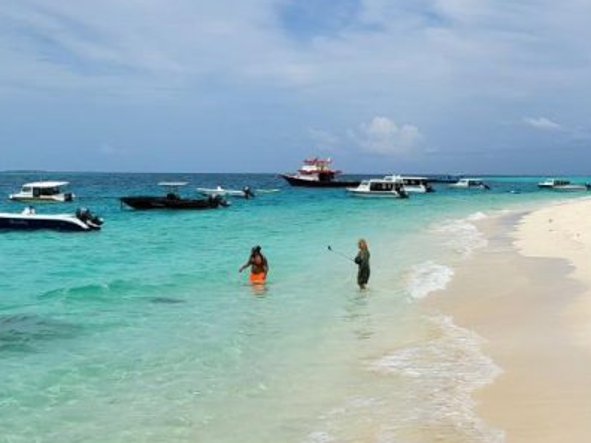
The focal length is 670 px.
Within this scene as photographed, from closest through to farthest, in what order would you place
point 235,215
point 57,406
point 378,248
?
1. point 57,406
2. point 378,248
3. point 235,215

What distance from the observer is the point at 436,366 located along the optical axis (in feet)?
37.4

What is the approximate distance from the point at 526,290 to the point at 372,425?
10960 mm

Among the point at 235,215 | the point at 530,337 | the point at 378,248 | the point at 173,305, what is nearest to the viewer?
the point at 530,337

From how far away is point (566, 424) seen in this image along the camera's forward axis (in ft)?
26.3

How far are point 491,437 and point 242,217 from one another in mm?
48139

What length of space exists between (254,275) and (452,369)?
10489 millimetres

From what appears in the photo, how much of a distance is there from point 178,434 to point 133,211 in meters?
55.9

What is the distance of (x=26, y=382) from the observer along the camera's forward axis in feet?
39.8

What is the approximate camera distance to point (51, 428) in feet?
31.9

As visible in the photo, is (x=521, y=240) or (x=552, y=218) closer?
(x=521, y=240)

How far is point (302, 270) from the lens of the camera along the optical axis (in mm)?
24877

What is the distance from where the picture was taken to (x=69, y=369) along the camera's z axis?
42.1 ft

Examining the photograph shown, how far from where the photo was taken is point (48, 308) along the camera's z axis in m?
19.1

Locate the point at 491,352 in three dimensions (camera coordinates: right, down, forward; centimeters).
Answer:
(358, 240, 1197)

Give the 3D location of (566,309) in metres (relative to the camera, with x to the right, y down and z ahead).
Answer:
(6.31, 2.07, 15.02)

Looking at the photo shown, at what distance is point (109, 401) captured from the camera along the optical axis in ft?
35.2

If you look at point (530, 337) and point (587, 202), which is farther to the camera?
point (587, 202)

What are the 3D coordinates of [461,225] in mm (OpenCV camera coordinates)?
(11320, 330, 44466)

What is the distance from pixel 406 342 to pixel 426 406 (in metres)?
4.00

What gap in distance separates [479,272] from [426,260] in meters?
4.20

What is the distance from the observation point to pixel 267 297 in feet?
63.7

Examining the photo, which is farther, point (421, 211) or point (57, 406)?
point (421, 211)
